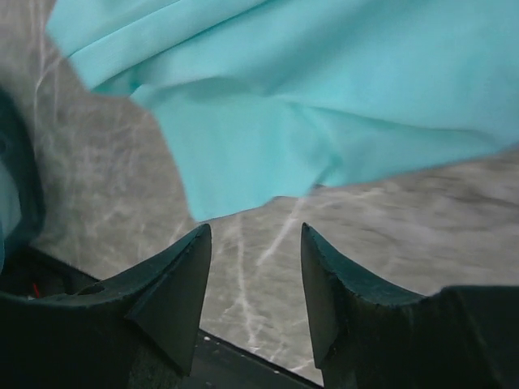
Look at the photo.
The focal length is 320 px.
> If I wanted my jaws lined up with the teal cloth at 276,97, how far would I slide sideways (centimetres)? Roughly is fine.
right: 1
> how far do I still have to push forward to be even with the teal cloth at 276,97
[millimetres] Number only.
96
